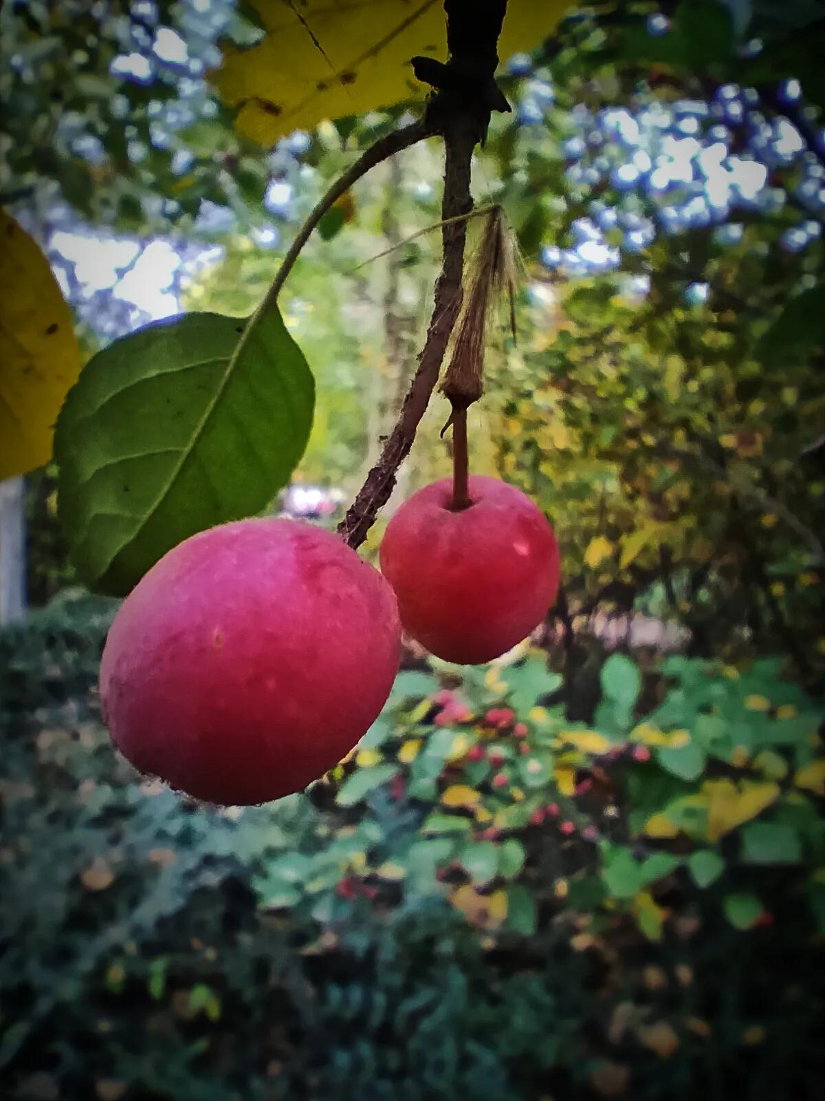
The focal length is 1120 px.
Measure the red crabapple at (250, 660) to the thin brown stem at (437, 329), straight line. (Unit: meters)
The distance is about 0.041 m.

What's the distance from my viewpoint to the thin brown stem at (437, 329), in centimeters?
It's roughly 12.2 cm from the lens.

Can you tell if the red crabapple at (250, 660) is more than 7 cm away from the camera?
Yes.

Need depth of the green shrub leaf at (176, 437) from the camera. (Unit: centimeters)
13.5 cm from the camera.

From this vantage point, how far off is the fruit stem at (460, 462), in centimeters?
The fruit stem at (460, 462) sits about 14.7 cm away.

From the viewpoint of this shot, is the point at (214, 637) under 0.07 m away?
No.

